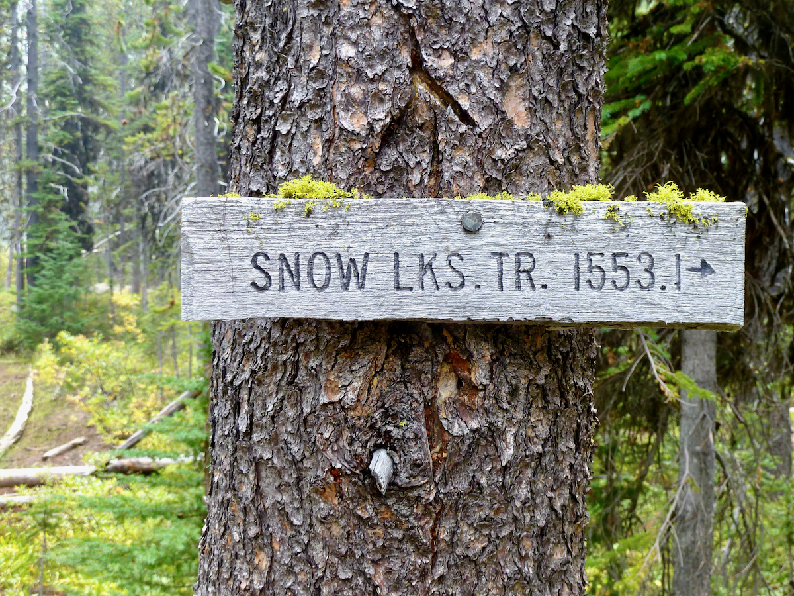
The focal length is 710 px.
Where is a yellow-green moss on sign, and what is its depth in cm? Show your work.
Position in the image: (683, 203)
Edge pixels: (644, 193), (723, 201)
Apparent size = √((723 − 644)² + (201 − 193)²) = 79 px
Physical size ≈ 7.9 cm
Depth = focal length × physical size / apparent size = 710 × 7.9 / 79 = 71.0 cm
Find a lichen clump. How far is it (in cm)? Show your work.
Position in the image: (313, 194)
Edge pixels: (269, 195), (370, 196)
Apparent size = √((370 − 269)² + (196 − 195)²) = 101 px
Physical size ≈ 10.4 cm
Depth = focal length × physical size / apparent size = 710 × 10.4 / 101 = 73.1 cm
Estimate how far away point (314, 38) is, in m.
0.774
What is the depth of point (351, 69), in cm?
76.1
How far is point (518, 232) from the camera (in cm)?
71.3
